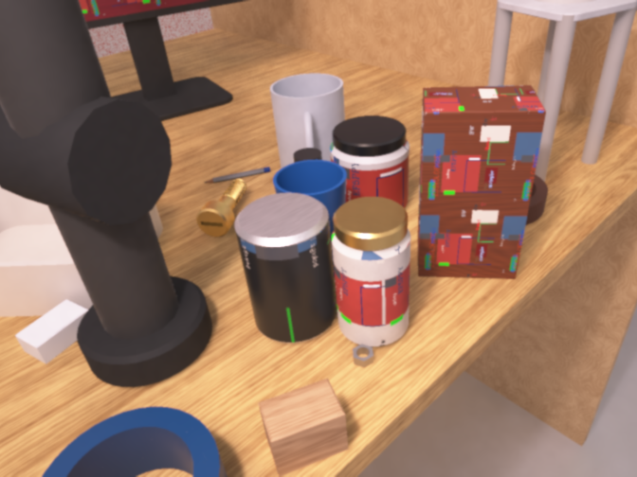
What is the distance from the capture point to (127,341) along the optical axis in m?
0.407

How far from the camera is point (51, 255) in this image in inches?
22.51

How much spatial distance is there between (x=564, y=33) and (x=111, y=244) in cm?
47.7

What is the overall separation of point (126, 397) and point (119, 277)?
0.333 ft

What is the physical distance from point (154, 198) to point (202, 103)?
60.0 centimetres

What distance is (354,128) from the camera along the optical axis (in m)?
0.559

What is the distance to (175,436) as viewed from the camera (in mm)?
322

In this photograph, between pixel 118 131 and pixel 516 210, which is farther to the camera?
pixel 516 210

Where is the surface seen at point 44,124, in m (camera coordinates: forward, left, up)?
(0.305, 0.160, 0.067)

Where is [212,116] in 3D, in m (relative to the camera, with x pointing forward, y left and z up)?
(0.882, 0.181, 0.209)

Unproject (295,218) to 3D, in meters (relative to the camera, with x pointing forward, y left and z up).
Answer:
(0.394, 0.018, 0.016)

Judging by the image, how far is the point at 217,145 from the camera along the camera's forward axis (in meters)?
0.784

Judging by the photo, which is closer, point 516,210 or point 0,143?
point 0,143

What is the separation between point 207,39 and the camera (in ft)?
4.378

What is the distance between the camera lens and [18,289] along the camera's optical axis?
476mm

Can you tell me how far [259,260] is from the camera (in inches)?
15.17

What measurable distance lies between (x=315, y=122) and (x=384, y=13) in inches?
18.78

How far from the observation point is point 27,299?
48.3 cm

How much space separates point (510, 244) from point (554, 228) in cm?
11.6

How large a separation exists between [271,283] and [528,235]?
29.6 cm
